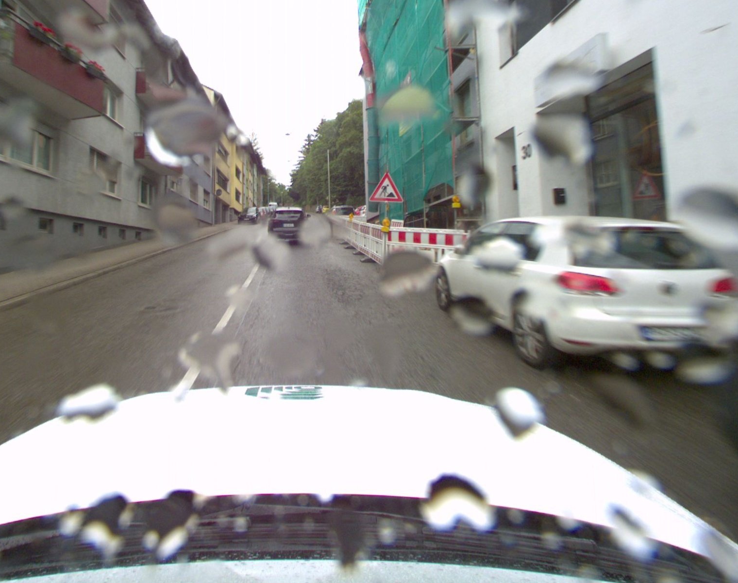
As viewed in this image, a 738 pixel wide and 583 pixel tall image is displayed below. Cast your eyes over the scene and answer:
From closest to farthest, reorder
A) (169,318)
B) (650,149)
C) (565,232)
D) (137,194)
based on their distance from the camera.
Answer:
(565,232), (169,318), (650,149), (137,194)

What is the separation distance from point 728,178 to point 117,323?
815 centimetres

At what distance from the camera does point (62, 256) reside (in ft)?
39.5

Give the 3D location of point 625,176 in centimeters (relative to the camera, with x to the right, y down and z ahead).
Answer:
(465, -220, 968)

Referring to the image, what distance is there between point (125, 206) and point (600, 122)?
15549 millimetres

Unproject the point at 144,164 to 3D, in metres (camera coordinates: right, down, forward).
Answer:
(-9.90, -5.40, 18.71)

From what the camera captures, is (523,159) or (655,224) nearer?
(655,224)

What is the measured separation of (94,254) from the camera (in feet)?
46.1

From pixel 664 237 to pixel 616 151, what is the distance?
4721 millimetres

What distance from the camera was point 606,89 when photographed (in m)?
9.21

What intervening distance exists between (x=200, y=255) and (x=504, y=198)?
31.8 feet

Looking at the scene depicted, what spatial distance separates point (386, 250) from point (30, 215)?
11259 mm

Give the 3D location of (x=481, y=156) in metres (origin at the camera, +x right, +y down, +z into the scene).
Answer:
(3.07, -3.83, 13.82)

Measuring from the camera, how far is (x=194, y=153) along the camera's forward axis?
30586 mm

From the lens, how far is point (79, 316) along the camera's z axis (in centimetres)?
655

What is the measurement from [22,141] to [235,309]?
26.7ft

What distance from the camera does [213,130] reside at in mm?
36684

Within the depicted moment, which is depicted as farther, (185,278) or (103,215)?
(103,215)

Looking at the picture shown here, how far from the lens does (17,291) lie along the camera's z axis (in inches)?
311

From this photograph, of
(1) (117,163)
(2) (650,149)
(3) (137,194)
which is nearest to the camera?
(2) (650,149)

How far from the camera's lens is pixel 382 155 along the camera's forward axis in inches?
892

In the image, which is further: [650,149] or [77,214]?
[77,214]

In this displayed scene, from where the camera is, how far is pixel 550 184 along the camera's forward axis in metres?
10.7
